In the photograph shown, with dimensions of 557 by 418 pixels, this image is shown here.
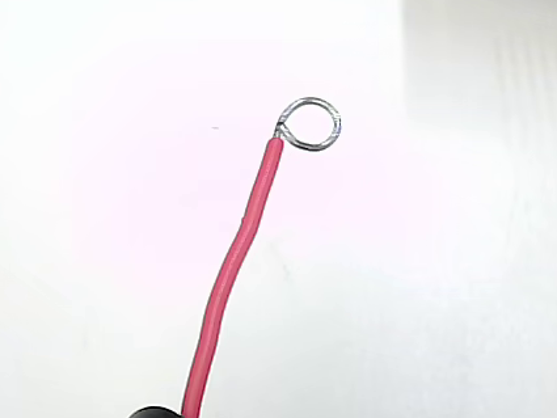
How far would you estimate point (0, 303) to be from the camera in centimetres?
25.6

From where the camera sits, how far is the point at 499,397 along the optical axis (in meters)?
0.239

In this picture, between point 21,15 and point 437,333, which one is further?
point 21,15

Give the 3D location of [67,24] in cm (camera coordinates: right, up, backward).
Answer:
(-7.4, 6.6, -30.5)

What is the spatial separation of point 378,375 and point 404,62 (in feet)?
0.350

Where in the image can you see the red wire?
(233, 271)

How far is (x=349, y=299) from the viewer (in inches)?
9.99

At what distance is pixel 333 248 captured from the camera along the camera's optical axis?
0.857 feet

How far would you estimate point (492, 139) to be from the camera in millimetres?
277

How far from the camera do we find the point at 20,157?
0.916ft

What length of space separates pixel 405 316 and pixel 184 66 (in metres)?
0.111

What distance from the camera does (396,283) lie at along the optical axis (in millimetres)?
256

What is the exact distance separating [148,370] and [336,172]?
0.268 feet

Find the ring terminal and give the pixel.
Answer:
(311,125)

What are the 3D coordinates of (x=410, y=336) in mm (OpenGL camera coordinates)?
(37, -35, -248)

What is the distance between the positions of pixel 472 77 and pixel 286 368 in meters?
0.115

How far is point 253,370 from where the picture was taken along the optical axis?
0.804 ft

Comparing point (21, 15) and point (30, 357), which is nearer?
point (30, 357)
